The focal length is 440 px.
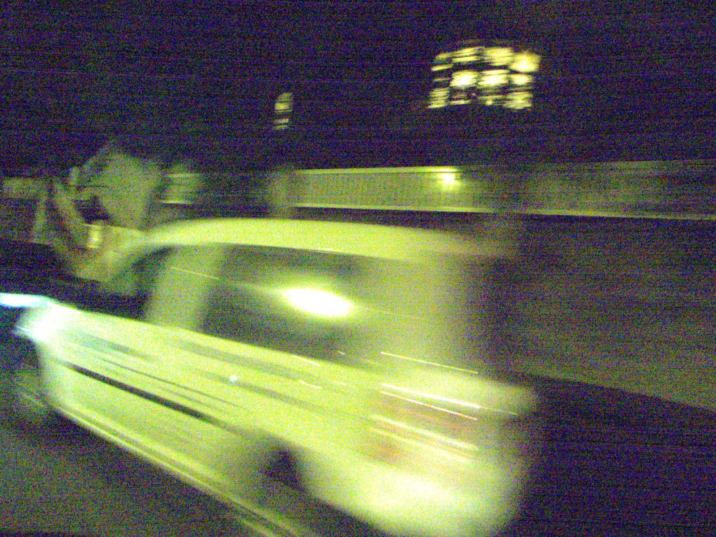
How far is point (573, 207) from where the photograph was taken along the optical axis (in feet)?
17.7

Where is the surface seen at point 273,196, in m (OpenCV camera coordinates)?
(-1.53, -1.25, 8.09)

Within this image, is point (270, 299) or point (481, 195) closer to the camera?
point (270, 299)

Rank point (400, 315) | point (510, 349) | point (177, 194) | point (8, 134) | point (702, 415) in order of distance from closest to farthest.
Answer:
point (400, 315)
point (510, 349)
point (702, 415)
point (177, 194)
point (8, 134)

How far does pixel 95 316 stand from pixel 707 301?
18.4 feet

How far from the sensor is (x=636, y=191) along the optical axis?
5.00 metres

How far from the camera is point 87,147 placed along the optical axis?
19.8m

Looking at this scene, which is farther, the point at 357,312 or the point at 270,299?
the point at 270,299

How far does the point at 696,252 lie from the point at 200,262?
15.8 ft

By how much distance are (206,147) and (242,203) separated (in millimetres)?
1493

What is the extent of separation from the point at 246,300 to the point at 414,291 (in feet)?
3.17

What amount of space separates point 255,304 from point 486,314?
1229 millimetres

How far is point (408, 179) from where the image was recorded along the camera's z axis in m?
6.70

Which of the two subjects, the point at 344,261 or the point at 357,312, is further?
the point at 344,261

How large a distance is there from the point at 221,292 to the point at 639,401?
4518mm

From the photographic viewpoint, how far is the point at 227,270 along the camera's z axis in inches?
104

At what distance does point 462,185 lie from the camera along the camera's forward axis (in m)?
5.28

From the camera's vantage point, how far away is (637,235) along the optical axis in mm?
4849

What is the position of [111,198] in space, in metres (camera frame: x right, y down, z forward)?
(-7.87, -2.14, 14.53)

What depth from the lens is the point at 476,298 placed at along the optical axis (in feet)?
7.22

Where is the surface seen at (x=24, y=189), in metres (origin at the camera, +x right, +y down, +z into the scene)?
(-10.42, -2.39, 14.38)

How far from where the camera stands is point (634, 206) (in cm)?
500

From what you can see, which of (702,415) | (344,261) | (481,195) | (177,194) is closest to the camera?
(344,261)
